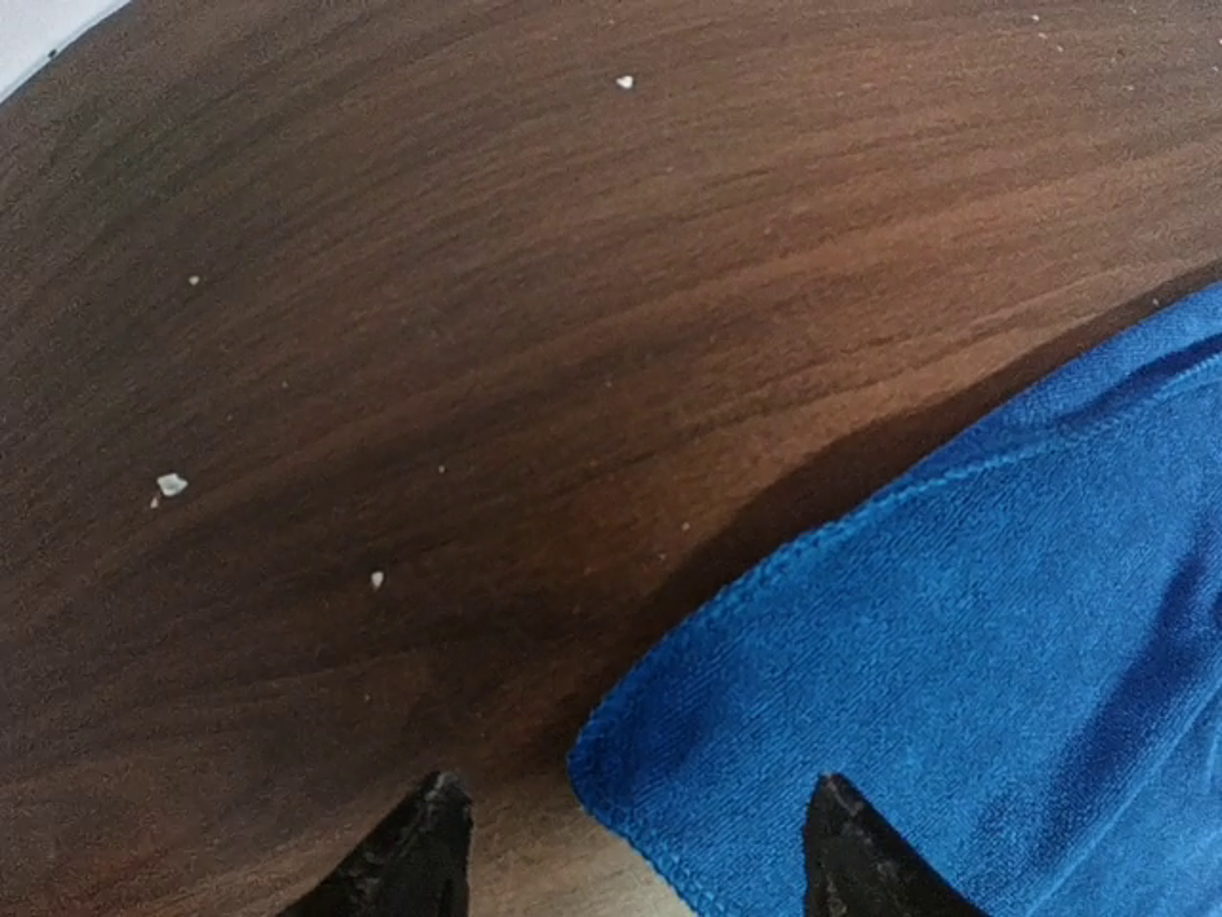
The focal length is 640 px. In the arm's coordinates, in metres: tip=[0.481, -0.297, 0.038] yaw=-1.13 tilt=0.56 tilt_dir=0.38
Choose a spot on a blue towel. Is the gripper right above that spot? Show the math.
Blue towel: at (990, 648)
Where the gripper would land: (629, 769)
Gap right in the picture ≈ 0.077 m
Gap up in the picture ≈ 0.021 m
Picture right, in the arm's axes = (cos(yaw), sin(yaw)) = (cos(-1.13), sin(-1.13)) = (0.427, -0.904)
Picture up, in the arm's axes = (-sin(yaw), cos(yaw)) = (0.904, 0.427)
Move = gap right · picture right + gap up · picture up = 0.077 · (0.427, -0.904) + 0.021 · (0.904, 0.427) = (0.052, -0.061) m
New position = tip + move = (0.481, -0.297) + (0.052, -0.061) = (0.533, -0.358) m
Distance to move = √(0.052² + (-0.061)²) = 0.080 m
Lined up (within 0.02 m)? 0.080 ≥ 0.02, so no
